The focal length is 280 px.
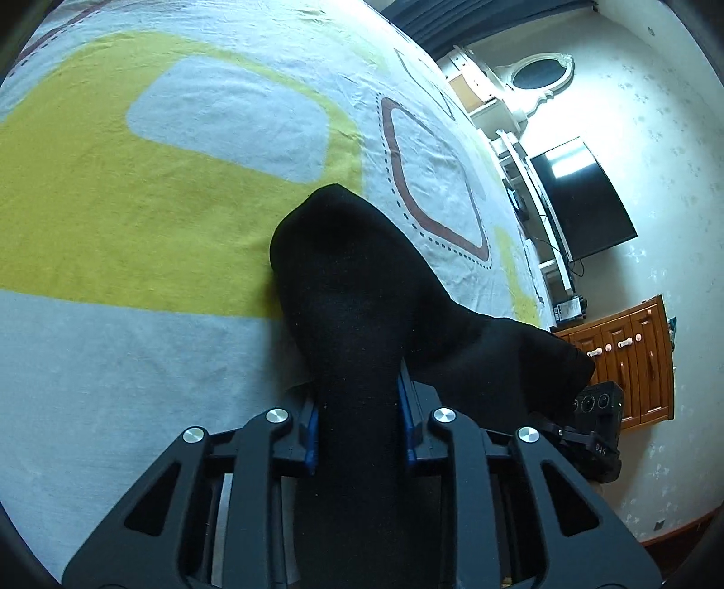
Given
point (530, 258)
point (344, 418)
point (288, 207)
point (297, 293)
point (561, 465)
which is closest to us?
point (561, 465)

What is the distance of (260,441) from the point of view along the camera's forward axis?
0.064m

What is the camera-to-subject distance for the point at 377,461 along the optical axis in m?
0.084

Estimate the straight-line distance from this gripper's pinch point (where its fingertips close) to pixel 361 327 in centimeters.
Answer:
2.9

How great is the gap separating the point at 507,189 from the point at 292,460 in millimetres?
1992

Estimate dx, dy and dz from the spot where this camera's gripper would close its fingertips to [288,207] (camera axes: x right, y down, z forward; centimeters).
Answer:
(-3.7, -7.9, 0.5)

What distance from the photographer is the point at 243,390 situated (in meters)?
0.096

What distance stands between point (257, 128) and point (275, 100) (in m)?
0.040

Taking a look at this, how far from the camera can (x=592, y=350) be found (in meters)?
1.073

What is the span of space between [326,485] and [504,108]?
248.1cm

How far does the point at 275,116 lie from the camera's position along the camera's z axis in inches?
5.74

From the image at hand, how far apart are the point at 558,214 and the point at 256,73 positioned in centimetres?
192.1

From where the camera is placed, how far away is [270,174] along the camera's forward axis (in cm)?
13.2

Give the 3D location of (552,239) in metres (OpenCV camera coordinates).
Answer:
(1.116, -0.314, 1.332)

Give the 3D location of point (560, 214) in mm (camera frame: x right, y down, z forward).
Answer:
(1304, -515, 1433)

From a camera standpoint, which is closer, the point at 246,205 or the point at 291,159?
the point at 246,205

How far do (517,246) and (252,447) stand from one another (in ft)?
2.144

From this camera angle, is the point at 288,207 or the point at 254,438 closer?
the point at 254,438

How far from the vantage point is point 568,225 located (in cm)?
137.8

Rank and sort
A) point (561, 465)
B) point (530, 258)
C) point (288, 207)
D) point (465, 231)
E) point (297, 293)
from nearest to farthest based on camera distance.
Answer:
point (561, 465)
point (297, 293)
point (288, 207)
point (465, 231)
point (530, 258)

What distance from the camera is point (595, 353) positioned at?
1.048 metres

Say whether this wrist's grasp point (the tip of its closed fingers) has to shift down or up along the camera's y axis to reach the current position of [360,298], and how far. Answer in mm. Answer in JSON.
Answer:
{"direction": "up", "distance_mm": 33}

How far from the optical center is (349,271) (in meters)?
0.121

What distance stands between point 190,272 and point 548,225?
1781 millimetres

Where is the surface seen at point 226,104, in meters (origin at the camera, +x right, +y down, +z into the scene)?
(-0.078, -0.109, 0.120)

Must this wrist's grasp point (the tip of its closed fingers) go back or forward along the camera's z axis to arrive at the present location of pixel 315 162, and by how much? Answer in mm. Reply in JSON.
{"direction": "forward", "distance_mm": 28}

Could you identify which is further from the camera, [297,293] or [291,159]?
[291,159]
